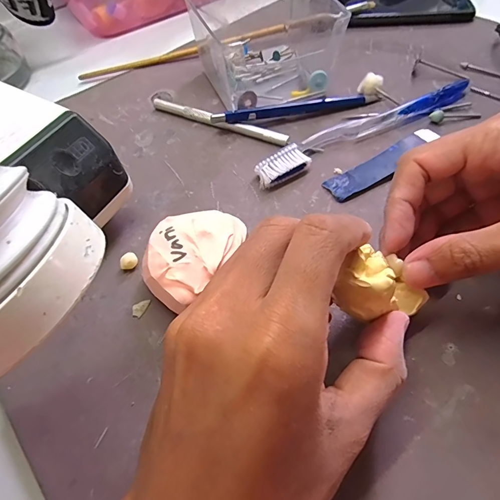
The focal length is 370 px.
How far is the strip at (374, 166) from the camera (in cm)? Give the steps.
Opposite edges: (331, 194), (439, 135)
Real size parallel to the image plane ≈ 8.4 cm
Size in pixels = sqrt((439 - 331)^2 + (194 - 135)^2) = 123 px
Distance = focal length * real size / size in pixels = 370 * 8.4 / 123 = 25.3 cm
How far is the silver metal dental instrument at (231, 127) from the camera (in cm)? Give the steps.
Opposite edges: (152, 102), (288, 142)
Real size parallel to the image plane ≈ 10.9 cm
Size in pixels = sqrt((288 - 152)^2 + (142 - 102)^2) = 142 px
Distance = focal length * real size / size in pixels = 370 * 10.9 / 142 = 28.4 cm
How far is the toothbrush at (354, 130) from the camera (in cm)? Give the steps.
Opposite edges: (257, 177), (466, 80)
Real size parallel to the image plane ≈ 16.8 cm
Size in pixels = sqrt((466 - 257)^2 + (177 - 80)^2) = 230 px
Distance = focal length * real size / size in pixels = 370 * 16.8 / 230 = 27.0 cm
